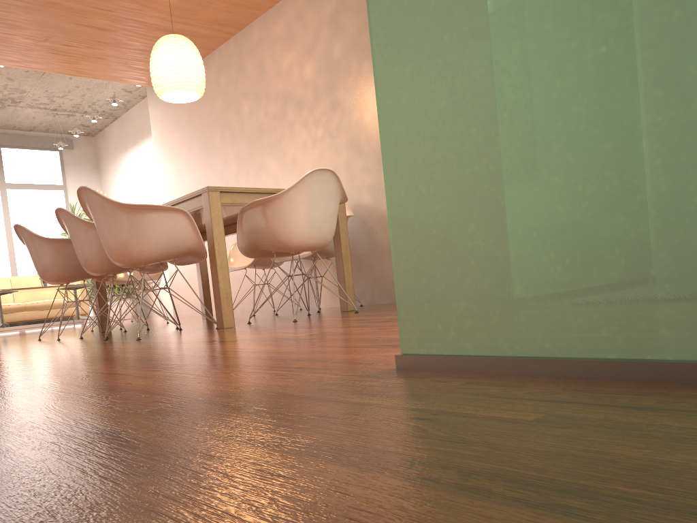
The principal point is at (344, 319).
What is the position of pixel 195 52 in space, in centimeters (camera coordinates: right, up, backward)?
(-113, 203, -456)

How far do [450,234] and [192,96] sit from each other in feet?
14.3

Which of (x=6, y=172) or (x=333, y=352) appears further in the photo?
(x=6, y=172)

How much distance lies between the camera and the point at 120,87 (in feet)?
28.8

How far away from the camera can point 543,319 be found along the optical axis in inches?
36.6

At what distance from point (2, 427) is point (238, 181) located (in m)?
5.60

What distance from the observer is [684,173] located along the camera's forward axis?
2.49ft

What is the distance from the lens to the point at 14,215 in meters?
10.2

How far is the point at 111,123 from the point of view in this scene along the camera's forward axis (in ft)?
34.2

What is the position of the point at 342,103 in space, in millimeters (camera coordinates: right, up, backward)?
(-10, 1789, -4977)

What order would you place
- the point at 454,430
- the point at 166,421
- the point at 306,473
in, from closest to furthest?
the point at 306,473
the point at 454,430
the point at 166,421

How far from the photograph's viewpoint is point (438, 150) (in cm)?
104

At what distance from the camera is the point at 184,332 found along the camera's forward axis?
3492 millimetres

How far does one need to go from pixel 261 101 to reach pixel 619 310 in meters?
5.55

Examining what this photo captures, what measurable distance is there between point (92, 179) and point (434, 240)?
11351 millimetres

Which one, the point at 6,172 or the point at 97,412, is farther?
the point at 6,172

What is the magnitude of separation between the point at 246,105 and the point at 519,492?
6.13 m

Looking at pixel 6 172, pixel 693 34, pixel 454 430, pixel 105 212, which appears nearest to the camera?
pixel 454 430

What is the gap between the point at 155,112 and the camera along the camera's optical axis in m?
7.55

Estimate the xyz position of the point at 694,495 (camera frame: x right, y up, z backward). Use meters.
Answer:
(0.24, -0.12, -0.42)

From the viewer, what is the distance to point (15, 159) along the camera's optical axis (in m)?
10.2

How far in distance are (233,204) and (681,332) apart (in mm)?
3016
